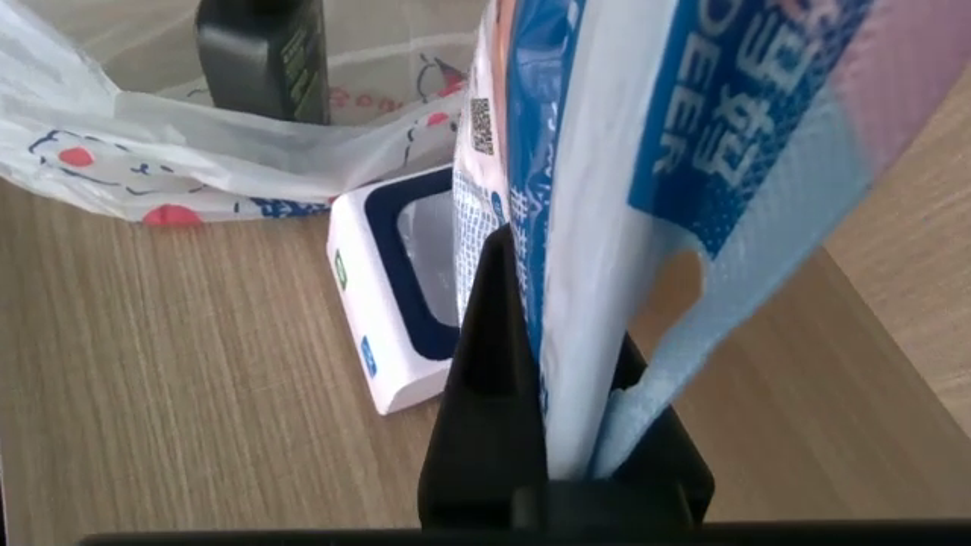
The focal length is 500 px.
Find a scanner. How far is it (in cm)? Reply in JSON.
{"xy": [398, 304], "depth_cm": 19.5}
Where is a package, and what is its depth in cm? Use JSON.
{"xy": [609, 181], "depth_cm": 5.5}
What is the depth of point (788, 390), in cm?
28.5
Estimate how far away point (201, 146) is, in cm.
20.3
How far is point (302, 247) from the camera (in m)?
0.260
